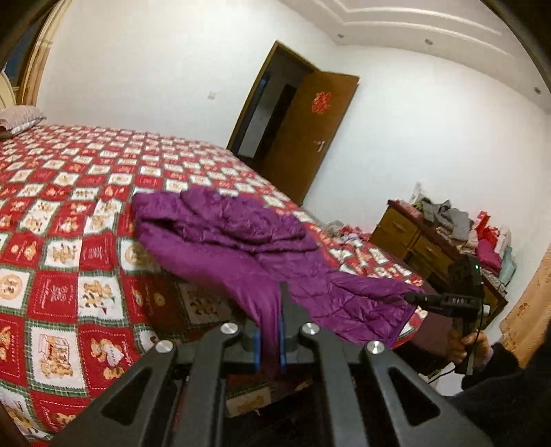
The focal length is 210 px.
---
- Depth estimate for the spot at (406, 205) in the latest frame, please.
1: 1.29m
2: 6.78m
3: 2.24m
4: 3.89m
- 1
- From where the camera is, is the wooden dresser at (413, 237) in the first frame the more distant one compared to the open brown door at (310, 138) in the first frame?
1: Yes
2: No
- 2
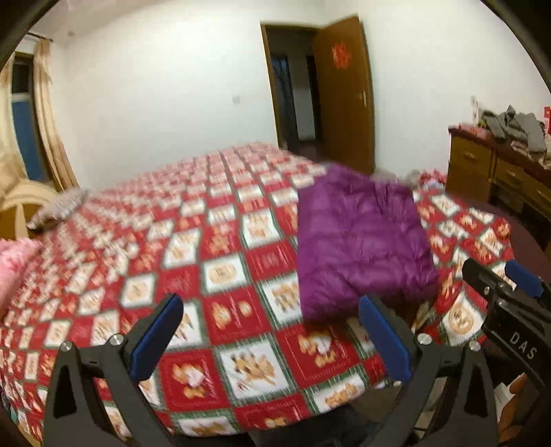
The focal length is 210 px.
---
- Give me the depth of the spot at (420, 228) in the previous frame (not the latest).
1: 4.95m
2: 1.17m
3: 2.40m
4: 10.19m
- 2
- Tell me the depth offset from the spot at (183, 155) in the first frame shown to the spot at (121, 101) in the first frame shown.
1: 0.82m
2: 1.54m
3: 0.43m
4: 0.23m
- 3
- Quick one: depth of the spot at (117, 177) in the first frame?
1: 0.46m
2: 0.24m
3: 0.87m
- 1
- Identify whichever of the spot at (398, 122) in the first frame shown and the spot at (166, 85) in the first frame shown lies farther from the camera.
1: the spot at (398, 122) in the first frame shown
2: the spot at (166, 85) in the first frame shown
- 1
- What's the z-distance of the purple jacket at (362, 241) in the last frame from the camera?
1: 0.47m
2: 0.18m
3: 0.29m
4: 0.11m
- 3
